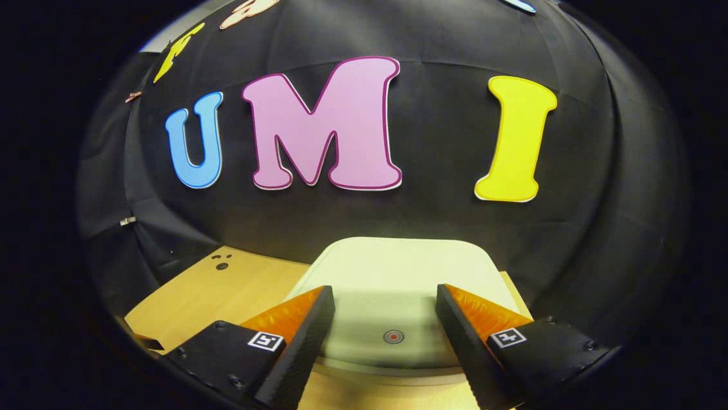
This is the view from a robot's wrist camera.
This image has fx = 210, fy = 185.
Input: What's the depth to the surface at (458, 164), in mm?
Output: I'd say 368 millimetres.
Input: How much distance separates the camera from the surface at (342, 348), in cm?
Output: Depth: 11.0 centimetres.
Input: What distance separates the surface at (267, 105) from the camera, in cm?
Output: Around 37.0 centimetres.
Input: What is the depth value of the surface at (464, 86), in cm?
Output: It's roughly 29.2 centimetres from the lens.
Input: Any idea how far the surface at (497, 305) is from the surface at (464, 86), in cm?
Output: About 38.9 centimetres apart.
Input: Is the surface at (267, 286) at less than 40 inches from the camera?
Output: Yes
